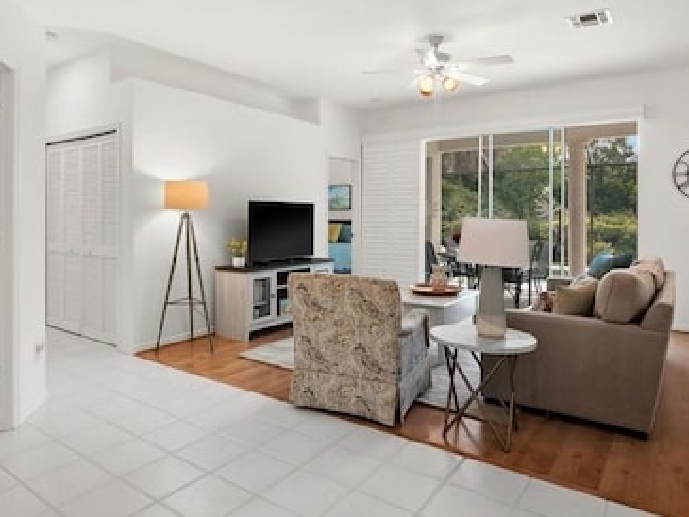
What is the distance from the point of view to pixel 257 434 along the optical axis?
9.84 ft

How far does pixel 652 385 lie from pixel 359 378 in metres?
1.59

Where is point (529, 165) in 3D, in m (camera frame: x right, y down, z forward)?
(2.28, -1.20, 6.75)

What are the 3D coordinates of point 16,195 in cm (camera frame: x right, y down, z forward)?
(-189, -36, 280)

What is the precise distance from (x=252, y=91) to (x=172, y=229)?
7.50ft

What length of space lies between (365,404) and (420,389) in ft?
1.77

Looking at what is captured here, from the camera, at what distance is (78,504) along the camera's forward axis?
2222mm

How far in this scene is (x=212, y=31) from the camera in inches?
167

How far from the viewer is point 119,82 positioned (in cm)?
457

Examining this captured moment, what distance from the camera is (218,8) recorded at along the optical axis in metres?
3.77

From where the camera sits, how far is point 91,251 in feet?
16.0

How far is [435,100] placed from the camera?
23.2 feet

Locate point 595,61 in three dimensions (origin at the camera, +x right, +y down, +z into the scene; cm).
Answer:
(250, -201, 542)

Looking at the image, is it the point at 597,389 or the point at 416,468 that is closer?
the point at 416,468

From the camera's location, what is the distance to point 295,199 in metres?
6.45

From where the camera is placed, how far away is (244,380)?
3948 millimetres

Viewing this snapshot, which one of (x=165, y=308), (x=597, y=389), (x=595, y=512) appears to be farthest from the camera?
(x=165, y=308)

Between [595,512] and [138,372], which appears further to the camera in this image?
[138,372]

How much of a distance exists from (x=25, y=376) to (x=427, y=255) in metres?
5.31

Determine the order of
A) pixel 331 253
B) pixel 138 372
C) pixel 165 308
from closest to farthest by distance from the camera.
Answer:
pixel 138 372 → pixel 165 308 → pixel 331 253

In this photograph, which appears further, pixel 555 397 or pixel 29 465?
pixel 555 397

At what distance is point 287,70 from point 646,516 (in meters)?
4.82

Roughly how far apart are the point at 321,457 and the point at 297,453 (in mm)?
133
